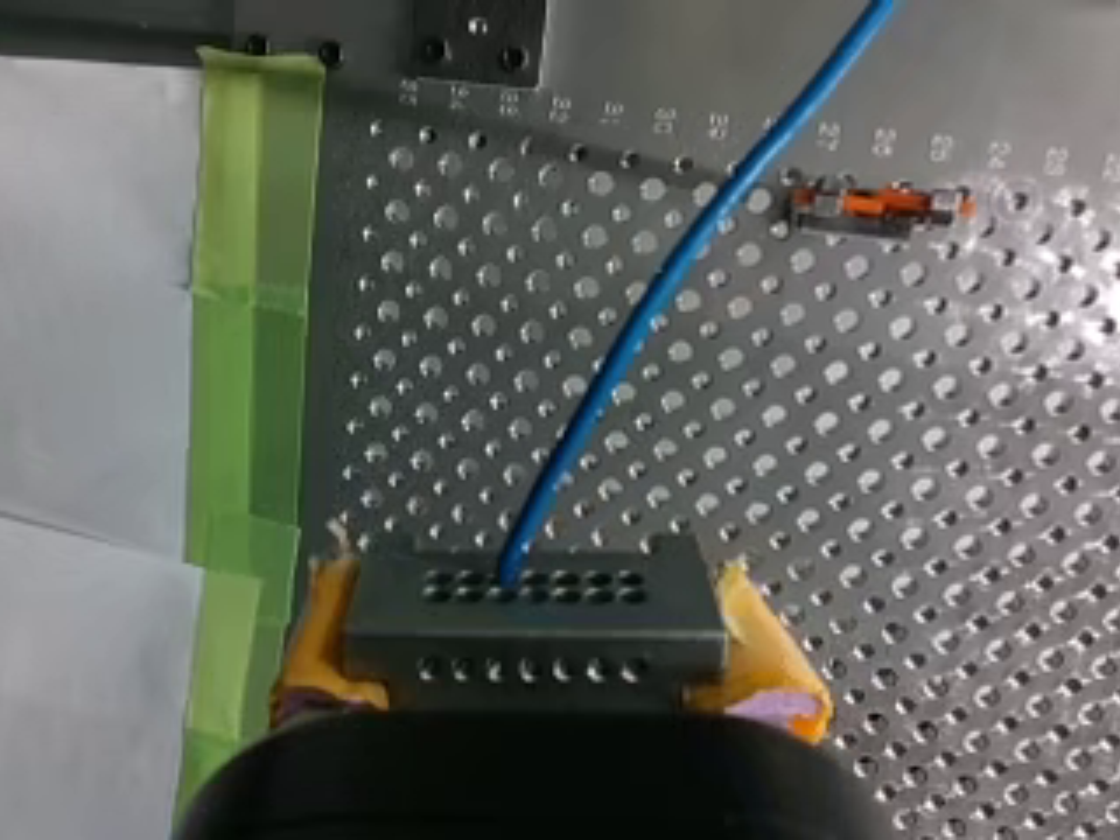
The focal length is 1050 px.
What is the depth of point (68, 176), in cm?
44.4
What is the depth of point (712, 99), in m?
0.393
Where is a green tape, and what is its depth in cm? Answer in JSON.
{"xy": [264, 92], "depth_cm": 41.9}
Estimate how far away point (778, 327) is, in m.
0.406
